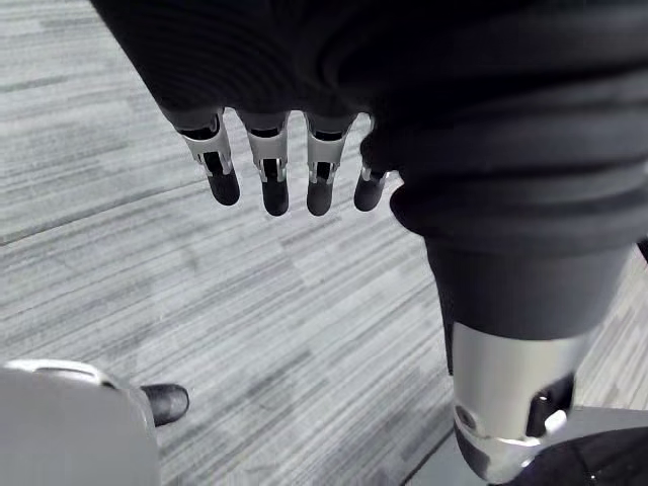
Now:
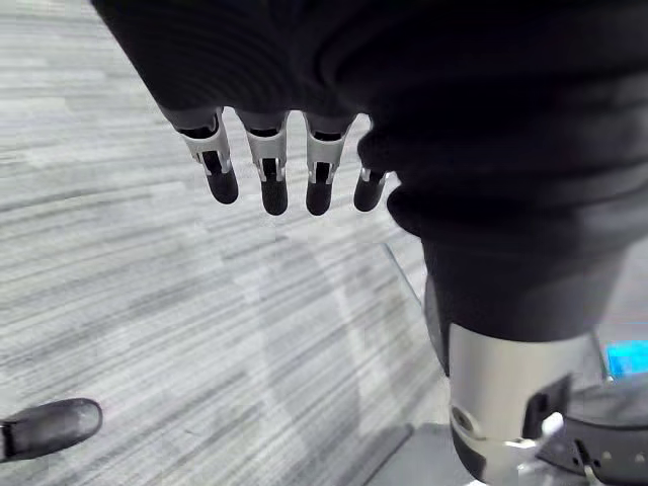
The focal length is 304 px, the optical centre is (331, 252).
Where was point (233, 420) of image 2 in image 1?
[301, 396]
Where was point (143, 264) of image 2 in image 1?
[210, 256]
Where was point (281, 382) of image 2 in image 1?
[344, 361]
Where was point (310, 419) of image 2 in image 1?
[373, 395]
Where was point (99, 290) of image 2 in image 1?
[176, 282]
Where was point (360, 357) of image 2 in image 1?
[420, 335]
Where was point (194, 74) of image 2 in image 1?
on the gripper
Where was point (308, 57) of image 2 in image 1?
on the gripper
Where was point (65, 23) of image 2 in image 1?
hidden
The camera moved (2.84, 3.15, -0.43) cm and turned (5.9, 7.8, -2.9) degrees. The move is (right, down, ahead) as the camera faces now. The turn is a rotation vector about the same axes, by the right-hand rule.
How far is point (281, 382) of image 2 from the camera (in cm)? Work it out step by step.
Same point in image 1: (344, 361)
Lens distortion: small
Without the rotation = (344, 361) rotated by (-5.9, -7.8, 2.9) degrees = (296, 398)
Shift in y = 398 - 382 = 16 px
Pixels from centre = 398 - 252 = 146 px
Depth = (focal length · move down - pixels from centre · move ahead) / shift = (304 · 3.15 - 146 · (-0.43)) / 16 = (957.6 - (-62.78)) / 16 = 1020.38 / 16 = 63.8 cm
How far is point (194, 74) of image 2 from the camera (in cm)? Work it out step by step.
Same point in image 1: it moves with the camera, so can't triangulate
Estimated depth ≈ 7.2 cm
